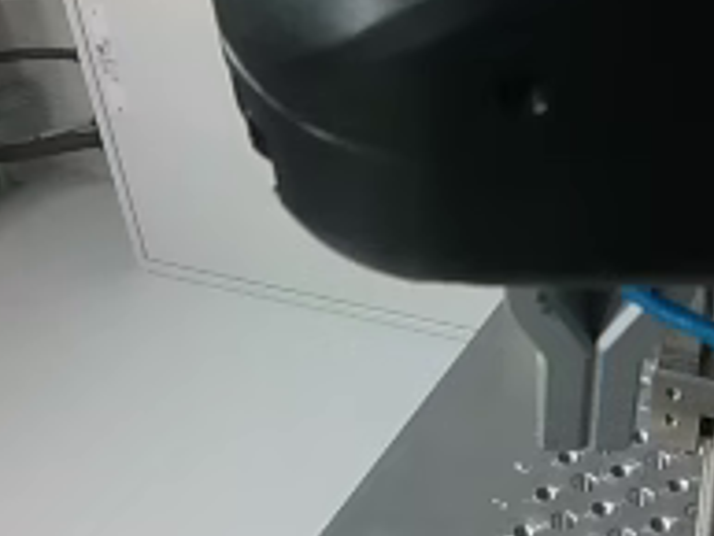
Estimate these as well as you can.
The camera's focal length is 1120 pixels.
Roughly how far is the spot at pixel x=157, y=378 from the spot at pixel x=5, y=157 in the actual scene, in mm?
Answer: 668 millimetres
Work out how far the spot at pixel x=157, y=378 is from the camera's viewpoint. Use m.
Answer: 1.628 metres
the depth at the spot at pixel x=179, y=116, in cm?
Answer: 167.5 centimetres
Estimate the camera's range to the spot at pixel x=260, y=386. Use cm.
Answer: 158.9 centimetres
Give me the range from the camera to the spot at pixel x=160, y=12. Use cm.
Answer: 158.9 centimetres
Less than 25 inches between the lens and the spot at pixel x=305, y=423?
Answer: no
